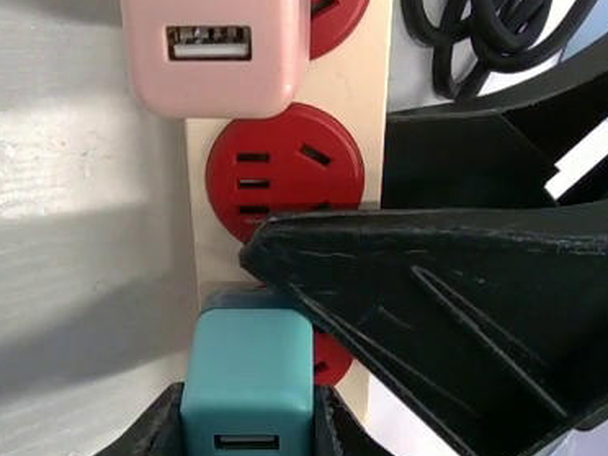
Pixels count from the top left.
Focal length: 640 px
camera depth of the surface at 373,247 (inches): 5
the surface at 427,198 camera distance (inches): 8
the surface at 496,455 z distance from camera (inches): 6
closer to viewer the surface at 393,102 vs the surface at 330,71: surface at 330,71
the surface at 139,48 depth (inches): 4
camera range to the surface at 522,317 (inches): 6
